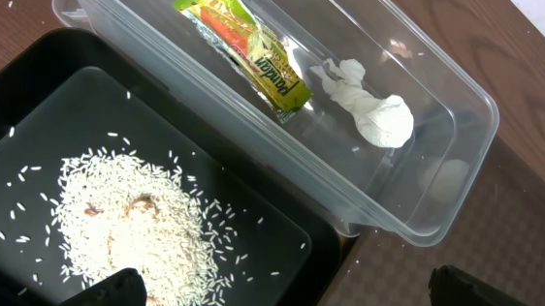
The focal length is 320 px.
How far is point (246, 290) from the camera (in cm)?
27.0
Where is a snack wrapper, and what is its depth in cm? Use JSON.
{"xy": [232, 30], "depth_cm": 27.3}
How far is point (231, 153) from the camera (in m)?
0.266
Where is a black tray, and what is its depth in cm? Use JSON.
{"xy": [55, 95], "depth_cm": 24.7}
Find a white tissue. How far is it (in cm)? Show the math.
Location: (383, 115)
Edges: (339, 66), (404, 142)
Size in the image = sqrt((404 - 339)^2 + (142 - 66)^2) = 100 px
Physical size: about 9.0 cm
Distance = focal length * physical size / size in the image = 320 * 9.0 / 100 = 28.8 cm
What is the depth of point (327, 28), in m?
0.275
